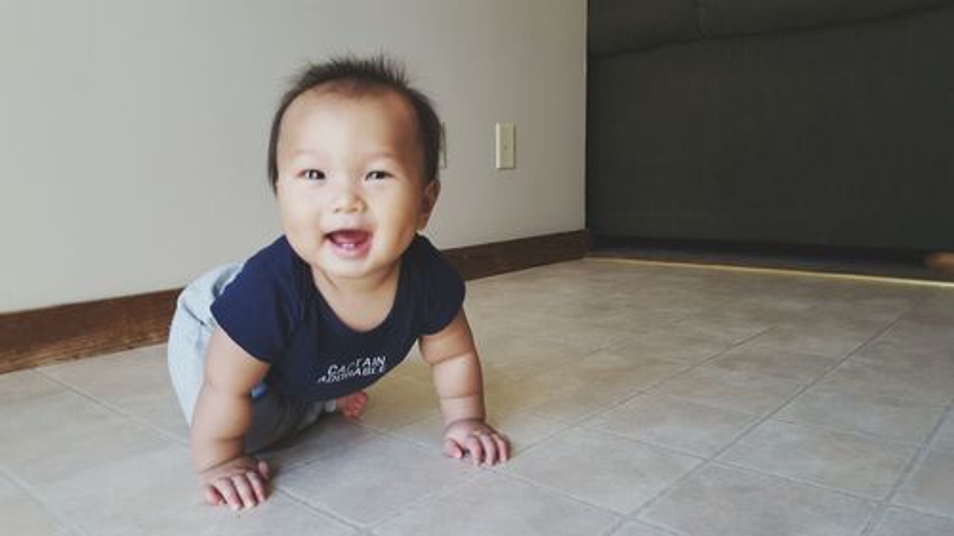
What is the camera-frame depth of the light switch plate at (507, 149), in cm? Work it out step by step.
Opposite edges: (506, 122), (505, 169)
True span across the line of sight ≈ 10.3 cm
Apparent span = √((506 - 505)² + (169 - 122)²) = 47 px
Focal length ≈ 730 px
Depth = focal length × true span / apparent span = 730 × 10.3 / 47 = 160.0 cm
